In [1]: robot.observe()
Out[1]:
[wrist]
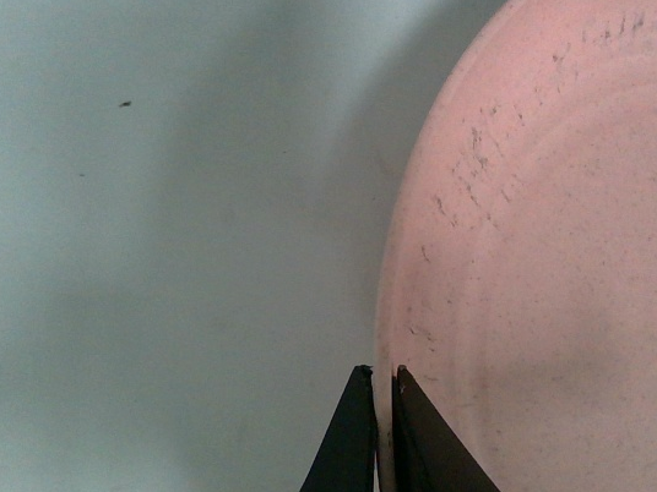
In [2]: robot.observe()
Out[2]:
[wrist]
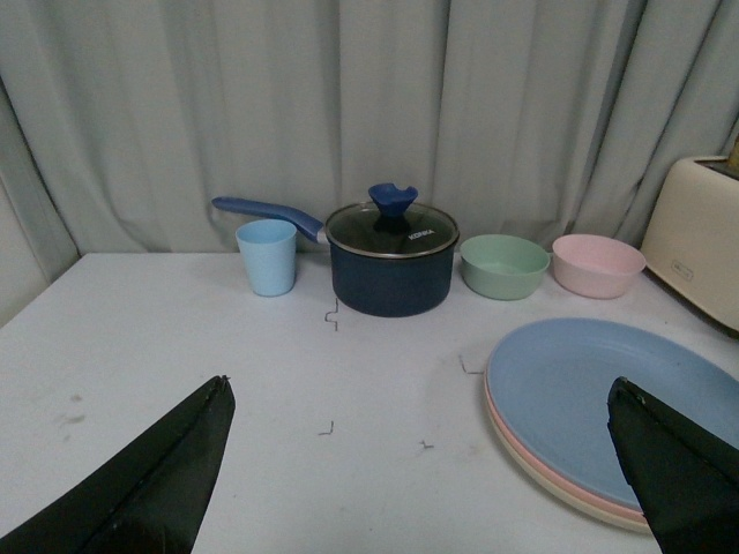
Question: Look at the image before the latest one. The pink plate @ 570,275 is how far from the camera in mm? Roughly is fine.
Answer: 129 mm

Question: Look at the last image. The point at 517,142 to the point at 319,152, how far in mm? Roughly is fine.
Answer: 259 mm

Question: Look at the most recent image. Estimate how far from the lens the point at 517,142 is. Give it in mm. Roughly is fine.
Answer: 598 mm

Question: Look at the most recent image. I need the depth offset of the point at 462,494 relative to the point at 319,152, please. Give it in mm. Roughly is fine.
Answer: -243 mm

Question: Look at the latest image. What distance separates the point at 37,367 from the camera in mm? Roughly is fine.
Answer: 493 mm

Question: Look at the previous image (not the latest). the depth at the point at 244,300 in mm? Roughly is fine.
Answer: 126 mm

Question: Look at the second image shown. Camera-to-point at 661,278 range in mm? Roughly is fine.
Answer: 662 mm

